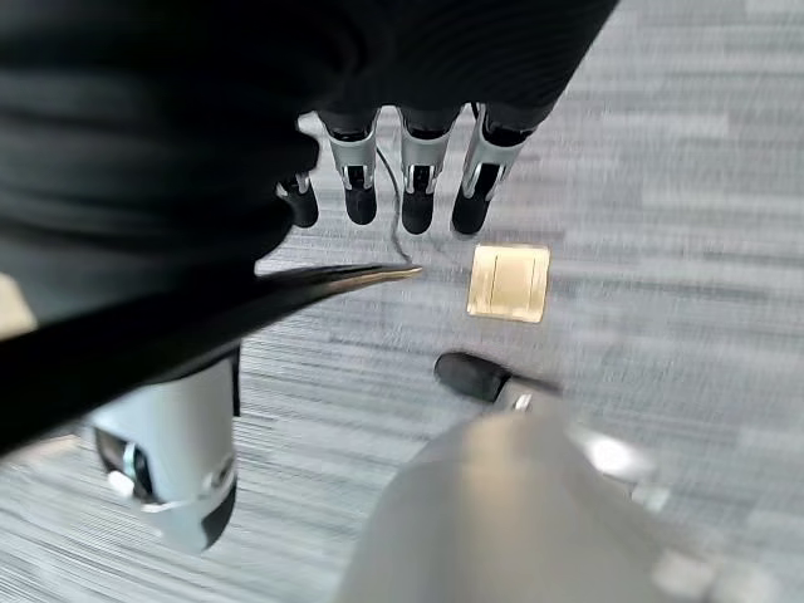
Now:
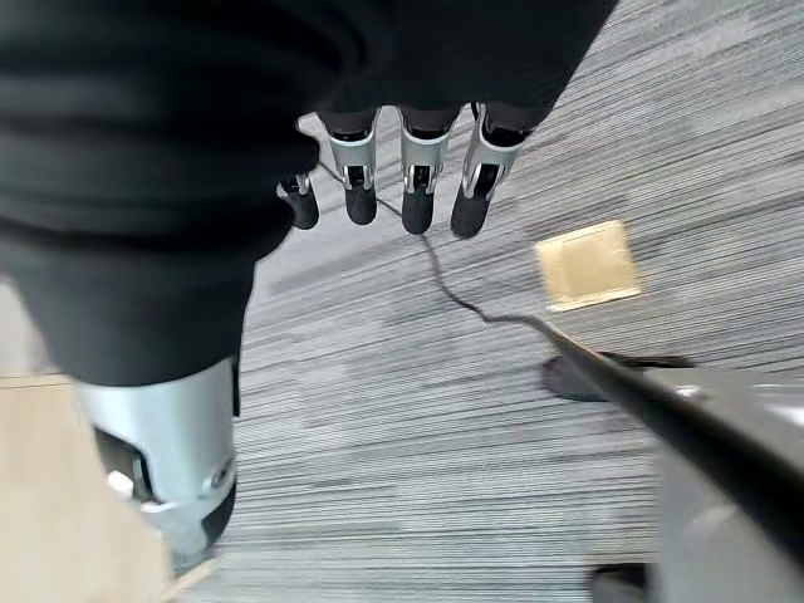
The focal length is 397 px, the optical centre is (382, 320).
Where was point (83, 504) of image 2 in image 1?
out of view
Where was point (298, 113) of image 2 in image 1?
on the gripper
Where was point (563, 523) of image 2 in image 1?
hidden
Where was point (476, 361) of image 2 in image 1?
[388, 333]
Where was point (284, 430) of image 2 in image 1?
hidden
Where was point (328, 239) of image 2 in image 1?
hidden
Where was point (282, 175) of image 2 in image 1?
on the gripper
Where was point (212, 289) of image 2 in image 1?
on the gripper
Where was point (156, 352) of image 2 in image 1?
on the gripper
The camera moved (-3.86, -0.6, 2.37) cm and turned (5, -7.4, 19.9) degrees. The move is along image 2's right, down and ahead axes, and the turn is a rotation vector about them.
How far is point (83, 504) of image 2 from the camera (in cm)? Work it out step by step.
In image 1: out of view, so can't triangulate
Depth by eye ≈ 61.1 cm
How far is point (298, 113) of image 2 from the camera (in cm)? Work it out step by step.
In image 1: it moves with the camera, so can't triangulate
Depth by eye ≈ 6.3 cm
